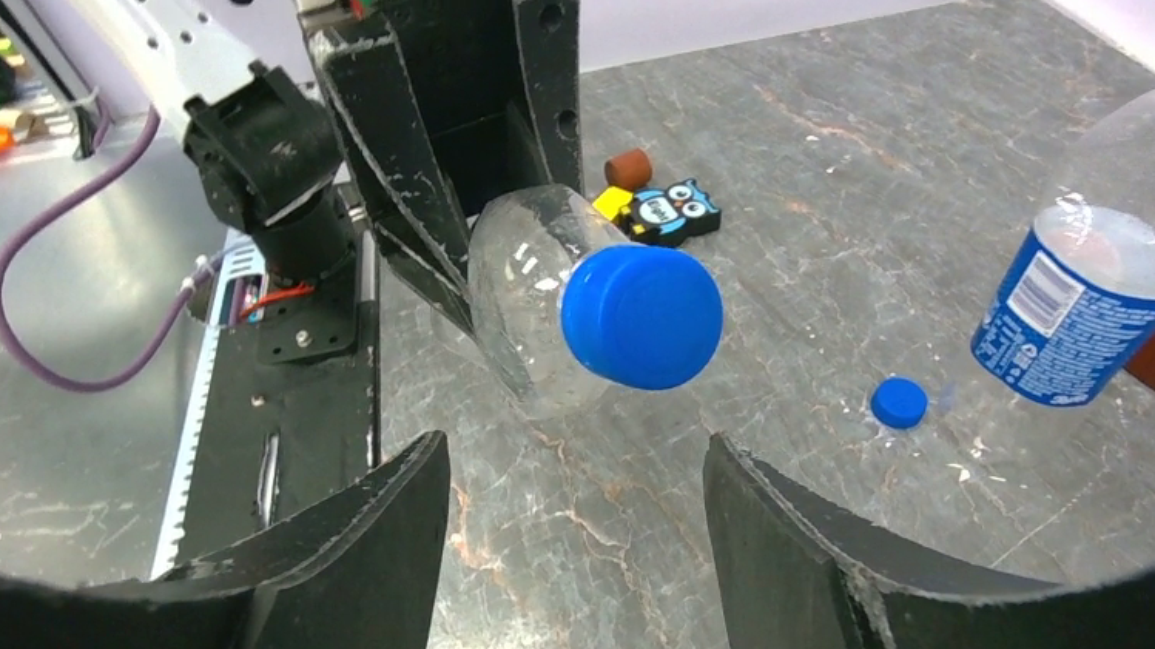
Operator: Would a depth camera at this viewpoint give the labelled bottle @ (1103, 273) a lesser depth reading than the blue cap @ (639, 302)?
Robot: No
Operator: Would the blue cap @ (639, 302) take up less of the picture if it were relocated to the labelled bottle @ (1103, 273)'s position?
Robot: Yes
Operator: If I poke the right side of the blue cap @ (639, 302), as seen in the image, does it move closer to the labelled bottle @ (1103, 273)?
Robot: No
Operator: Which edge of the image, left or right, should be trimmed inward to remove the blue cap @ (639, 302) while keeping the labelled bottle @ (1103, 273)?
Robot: Left
